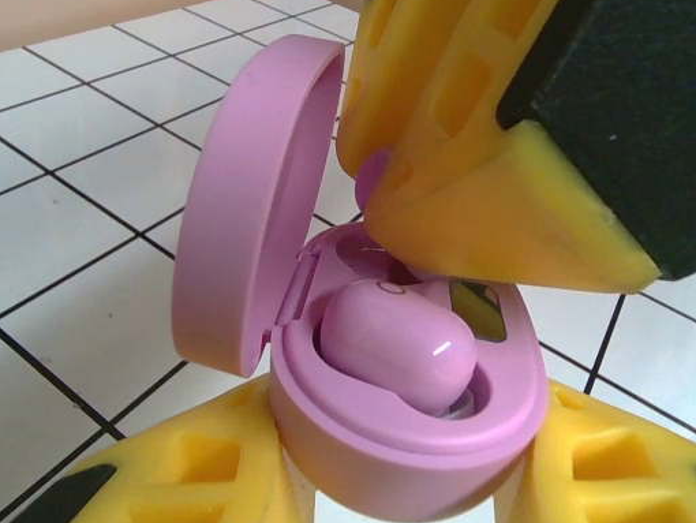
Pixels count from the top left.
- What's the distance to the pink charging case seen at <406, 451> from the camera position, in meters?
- 0.061 meters
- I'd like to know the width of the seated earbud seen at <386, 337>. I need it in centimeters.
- 1.3 centimeters
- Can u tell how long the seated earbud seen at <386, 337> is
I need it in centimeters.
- 2.1 centimeters
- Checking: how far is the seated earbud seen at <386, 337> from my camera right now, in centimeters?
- 6.8 centimeters
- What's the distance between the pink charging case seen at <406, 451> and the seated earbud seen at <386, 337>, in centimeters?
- 1.3 centimeters
